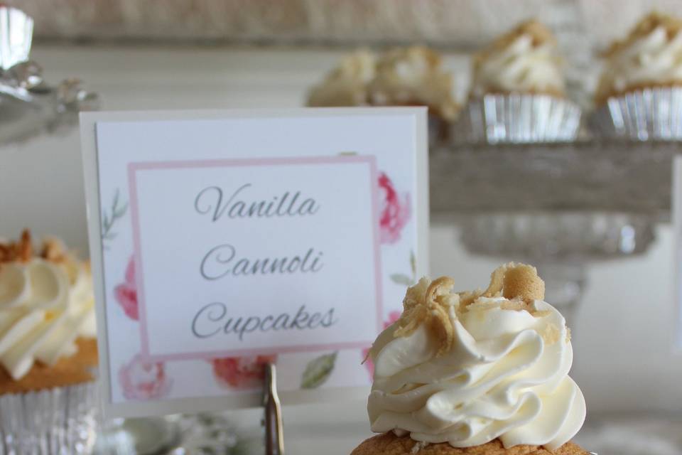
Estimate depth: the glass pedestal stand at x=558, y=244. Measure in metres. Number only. 0.557
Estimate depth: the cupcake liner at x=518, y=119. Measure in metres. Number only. 0.538
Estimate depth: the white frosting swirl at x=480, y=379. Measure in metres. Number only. 0.332
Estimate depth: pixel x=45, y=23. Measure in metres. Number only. 0.550
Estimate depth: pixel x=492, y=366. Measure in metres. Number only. 0.334
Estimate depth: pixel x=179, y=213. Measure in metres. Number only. 0.369
